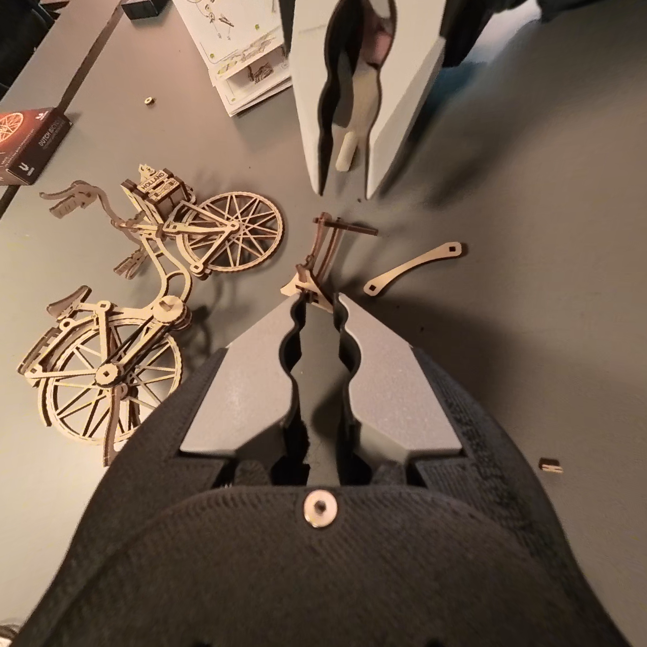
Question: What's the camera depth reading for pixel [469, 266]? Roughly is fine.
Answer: 6 inches.

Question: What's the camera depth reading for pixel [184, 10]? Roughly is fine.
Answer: 10 inches.

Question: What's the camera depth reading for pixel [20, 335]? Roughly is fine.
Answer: 9 inches.

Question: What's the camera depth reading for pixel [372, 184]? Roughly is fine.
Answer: 5 inches.

